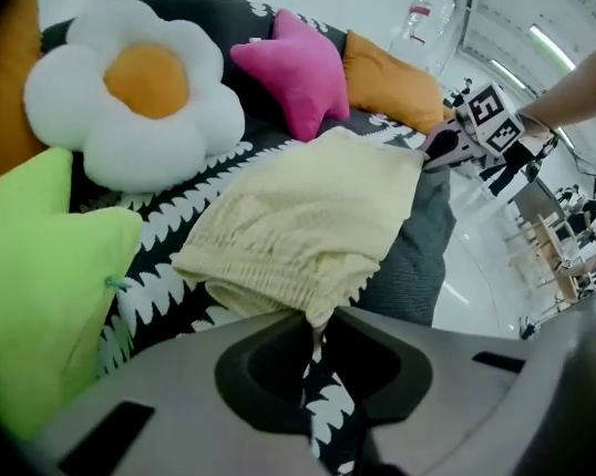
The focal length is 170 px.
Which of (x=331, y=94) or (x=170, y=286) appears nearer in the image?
(x=170, y=286)

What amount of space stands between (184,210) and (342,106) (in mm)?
464

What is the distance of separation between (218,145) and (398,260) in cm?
31.6

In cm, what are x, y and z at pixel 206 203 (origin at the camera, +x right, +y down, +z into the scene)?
(-10.9, -4.0, 18.7)

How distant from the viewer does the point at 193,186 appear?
0.643 ft

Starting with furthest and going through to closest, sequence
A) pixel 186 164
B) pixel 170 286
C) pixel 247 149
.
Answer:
pixel 247 149
pixel 186 164
pixel 170 286

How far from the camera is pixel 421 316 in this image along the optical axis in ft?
0.590

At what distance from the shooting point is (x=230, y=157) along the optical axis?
24.3cm

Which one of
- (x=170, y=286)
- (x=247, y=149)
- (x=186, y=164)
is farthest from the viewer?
(x=247, y=149)

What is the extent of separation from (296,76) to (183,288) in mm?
391

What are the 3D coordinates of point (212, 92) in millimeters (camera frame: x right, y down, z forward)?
(-150, -234, 207)

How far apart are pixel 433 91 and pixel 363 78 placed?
1.224ft

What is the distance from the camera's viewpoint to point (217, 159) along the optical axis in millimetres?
234

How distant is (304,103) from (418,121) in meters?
0.576

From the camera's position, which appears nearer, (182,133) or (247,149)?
(182,133)

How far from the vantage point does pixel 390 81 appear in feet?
1.362

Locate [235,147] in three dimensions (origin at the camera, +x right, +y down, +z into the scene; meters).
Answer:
(-0.111, -0.153, 0.261)

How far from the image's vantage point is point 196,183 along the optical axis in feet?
0.659

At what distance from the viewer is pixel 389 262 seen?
0.654 feet

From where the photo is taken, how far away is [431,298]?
0.645 ft

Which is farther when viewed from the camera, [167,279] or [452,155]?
[452,155]

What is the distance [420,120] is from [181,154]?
2.711 feet

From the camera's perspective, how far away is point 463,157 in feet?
0.595
